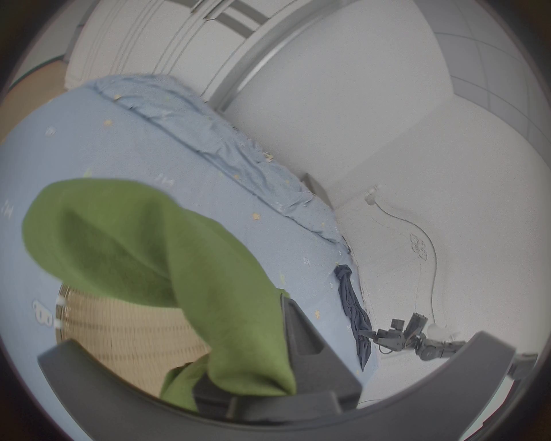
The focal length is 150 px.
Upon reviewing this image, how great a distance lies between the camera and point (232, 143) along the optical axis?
60.1 centimetres

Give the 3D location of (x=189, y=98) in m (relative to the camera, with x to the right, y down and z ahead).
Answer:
(-0.413, -0.595, 0.532)

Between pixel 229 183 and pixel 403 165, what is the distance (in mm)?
1688

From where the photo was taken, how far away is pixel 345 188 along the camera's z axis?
168.2cm

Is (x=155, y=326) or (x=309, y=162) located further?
(x=309, y=162)

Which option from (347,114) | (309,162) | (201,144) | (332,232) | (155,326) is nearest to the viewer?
(155,326)

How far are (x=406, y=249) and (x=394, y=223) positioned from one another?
0.251 m

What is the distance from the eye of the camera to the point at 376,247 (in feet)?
3.586

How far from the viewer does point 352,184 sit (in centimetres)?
161.3

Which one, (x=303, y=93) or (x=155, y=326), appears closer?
(x=155, y=326)

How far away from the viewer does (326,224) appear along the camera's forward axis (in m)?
0.959

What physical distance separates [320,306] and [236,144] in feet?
2.596

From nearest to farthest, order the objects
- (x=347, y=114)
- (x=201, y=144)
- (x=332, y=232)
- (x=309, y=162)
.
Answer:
(x=201, y=144), (x=332, y=232), (x=347, y=114), (x=309, y=162)

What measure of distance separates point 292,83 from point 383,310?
6.587 ft

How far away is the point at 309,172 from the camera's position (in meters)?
1.761

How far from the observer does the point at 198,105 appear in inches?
22.23

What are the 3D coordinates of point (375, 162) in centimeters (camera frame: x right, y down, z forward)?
(119.0, -69.1, 148.1)

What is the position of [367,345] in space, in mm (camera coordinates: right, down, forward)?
(526, 704, 599)

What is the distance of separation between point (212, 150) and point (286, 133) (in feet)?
3.775

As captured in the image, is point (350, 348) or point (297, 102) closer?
point (350, 348)

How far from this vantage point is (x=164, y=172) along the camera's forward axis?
35.3cm

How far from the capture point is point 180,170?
1.316 feet

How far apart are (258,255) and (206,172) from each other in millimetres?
341
